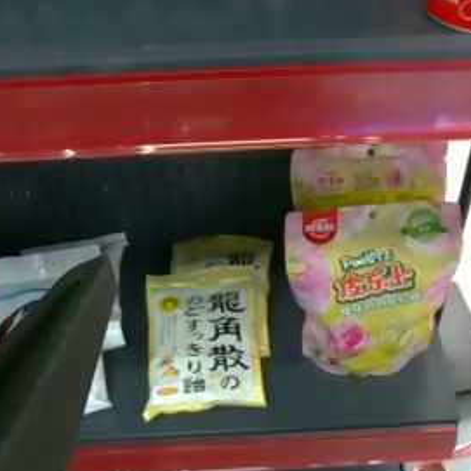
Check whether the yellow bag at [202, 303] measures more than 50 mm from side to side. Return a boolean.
true
